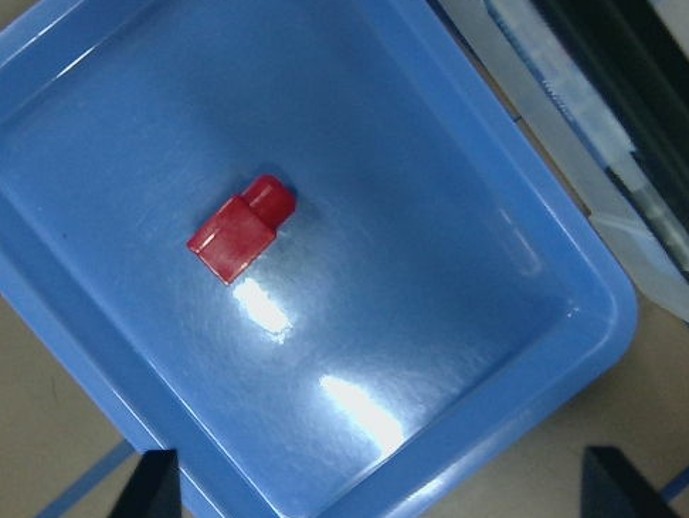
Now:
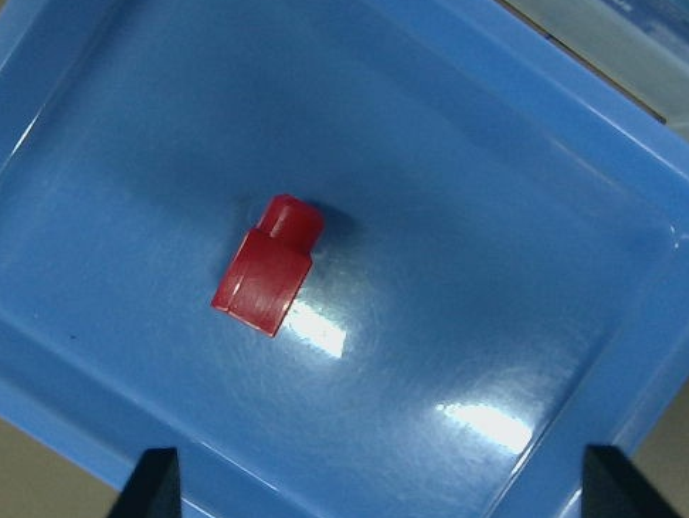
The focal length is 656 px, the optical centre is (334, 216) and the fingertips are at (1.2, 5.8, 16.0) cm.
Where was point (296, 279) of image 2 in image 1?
[259, 246]
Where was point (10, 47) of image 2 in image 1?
out of view
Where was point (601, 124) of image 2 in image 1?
[537, 202]
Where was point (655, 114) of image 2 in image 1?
[583, 205]
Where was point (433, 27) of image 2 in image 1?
[429, 81]
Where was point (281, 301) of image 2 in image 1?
[242, 259]
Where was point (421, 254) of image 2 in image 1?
[366, 259]
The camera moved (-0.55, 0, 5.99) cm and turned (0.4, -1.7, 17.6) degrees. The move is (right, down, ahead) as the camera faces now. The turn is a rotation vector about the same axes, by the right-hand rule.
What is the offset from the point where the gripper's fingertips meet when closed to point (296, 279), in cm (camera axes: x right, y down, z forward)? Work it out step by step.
In image 1: (259, 246)
Lens distortion: small, but the parallax is too slight for a reliable depth
Depth ≈ 27.8 cm
Right of the camera = (x - centre x) × depth / focal length = (296 - 334) × 27.8 / 656 = -1.6 cm
Down from the camera = (y - centre y) × depth / focal length = (279 - 216) × 27.8 / 656 = 2.7 cm
Offset = (right, down, depth) - fingertips = (-1.6, 2.7, 27.8) - (1.2, 5.8, 16.0) = (-2.8, -3.1, 11.8) cm
Is that point where the fingertips would close? no
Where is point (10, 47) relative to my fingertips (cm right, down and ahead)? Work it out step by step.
In image 1: out of view, so can't triangulate
Depth ≈ 27.1 cm
Right of the camera = (x - centre x) × depth / focal length = (10 - 334) × 27.1 / 656 = -13.4 cm
Down from the camera = (y - centre y) × depth / focal length = (47 - 216) × 27.1 / 656 = -7.0 cm
Offset = (right, down, depth) - fingertips = (-13.4, -7.0, 27.1) - (1.2, 5.8, 16.0) = (-14.6, -12.8, 11.1) cm
Is that point where the fingertips would close? no
